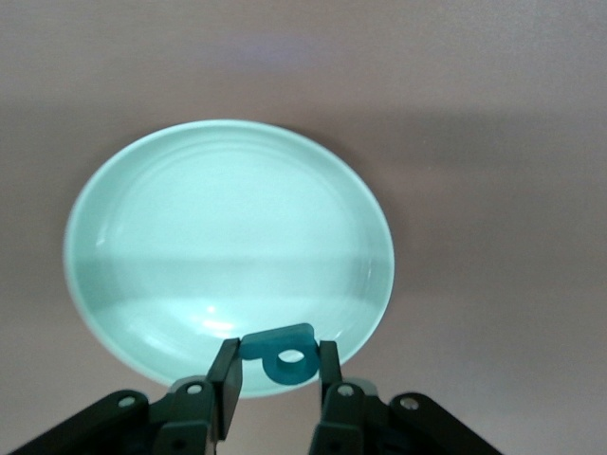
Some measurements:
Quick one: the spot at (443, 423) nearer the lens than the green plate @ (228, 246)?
Yep
